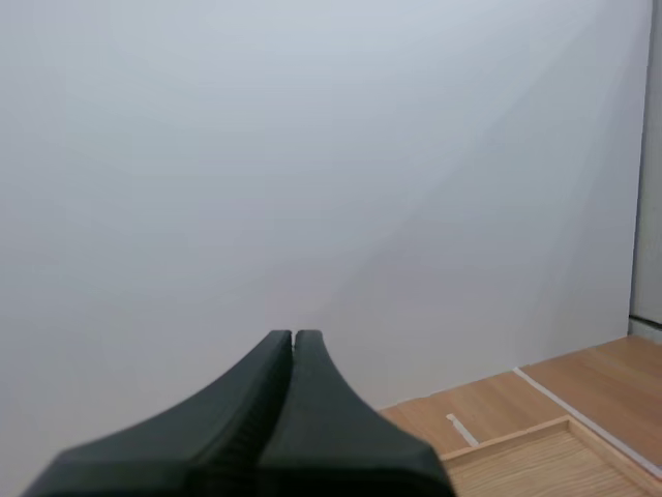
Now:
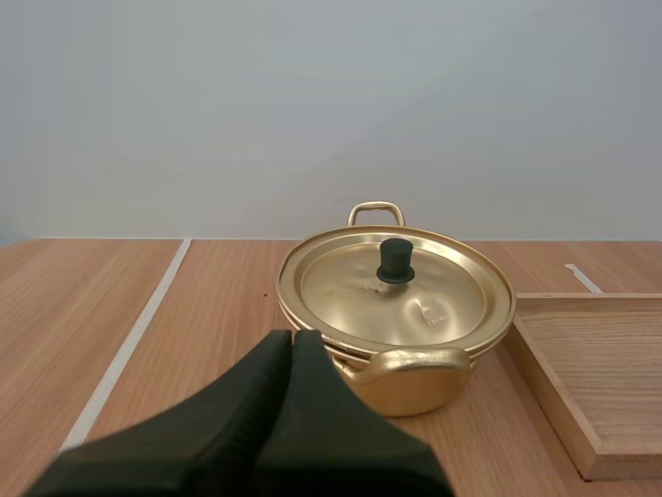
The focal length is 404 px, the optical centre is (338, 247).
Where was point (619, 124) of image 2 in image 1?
[452, 306]
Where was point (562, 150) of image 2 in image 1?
[420, 331]
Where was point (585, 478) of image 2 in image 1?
out of view
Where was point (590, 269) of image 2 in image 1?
[465, 416]
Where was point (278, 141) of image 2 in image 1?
[207, 379]
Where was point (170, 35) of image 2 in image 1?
[111, 329]
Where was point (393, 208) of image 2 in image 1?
hidden
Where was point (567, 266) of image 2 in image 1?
[448, 418]
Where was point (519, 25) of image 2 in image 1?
[364, 266]
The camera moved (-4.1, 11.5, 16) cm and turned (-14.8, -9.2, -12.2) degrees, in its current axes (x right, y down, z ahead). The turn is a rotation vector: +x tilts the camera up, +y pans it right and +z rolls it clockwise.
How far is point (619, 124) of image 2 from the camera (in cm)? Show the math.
In image 1: (452, 306)
Lens distortion: small
Corrected for the turn = (452, 306) rotated by (14.8, 9.2, 12.2) degrees = (519, 233)
Disparity in y = 233 - 124 = 109 px
Pixels from centre = 233 - 247 = -14 px
Depth = (focal length * move down - pixels from centre * move ahead) / disparity = (404 * 11.5 - (-14) * 16) / 109 = (4646 - (-224)) / 109 = 4870 / 109 = 44.7 cm
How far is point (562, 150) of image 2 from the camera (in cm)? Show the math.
In image 1: (420, 331)
Lens distortion: small
Corrected for the turn = (420, 331) rotated by (14.8, 9.2, 12.2) degrees = (478, 250)
Disparity in y = 250 - 150 = 100 px
Pixels from centre = 250 - 247 = 3 px
Depth = (focal length * move down - pixels from centre * move ahead) / disparity = (404 * 11.5 - 3 * 16) / 100 = (4646 - 48) / 100 = 4598 / 100 = 46.0 cm
